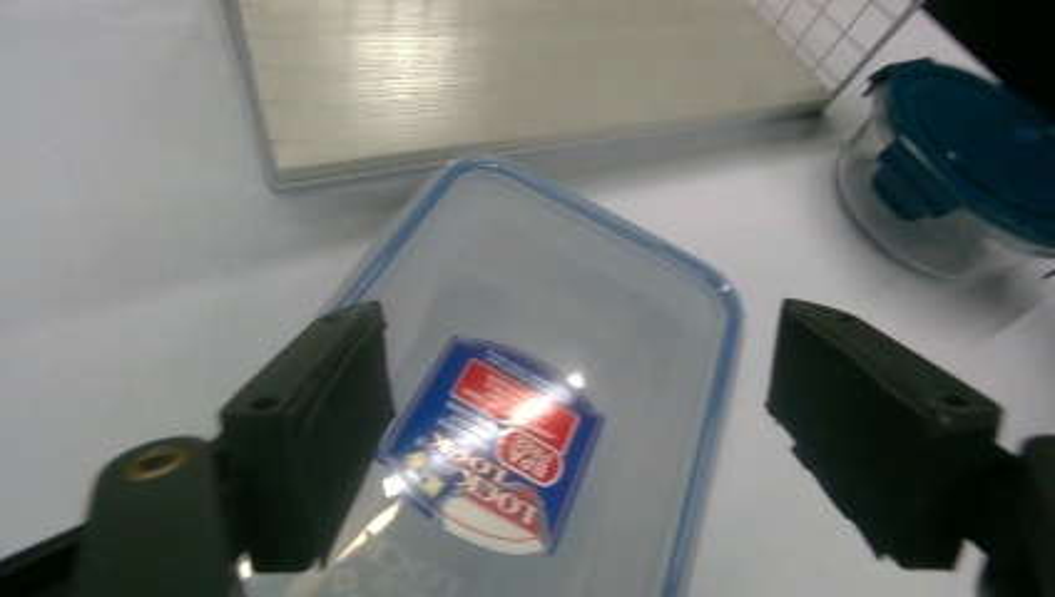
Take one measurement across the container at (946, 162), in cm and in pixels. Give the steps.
Physical size ≈ 13.6 cm
Opposite edges: (946, 68), (946, 277)
Apparent size = 277 - 68 = 209 px
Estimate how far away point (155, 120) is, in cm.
25.5
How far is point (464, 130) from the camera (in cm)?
29.0
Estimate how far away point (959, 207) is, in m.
0.282
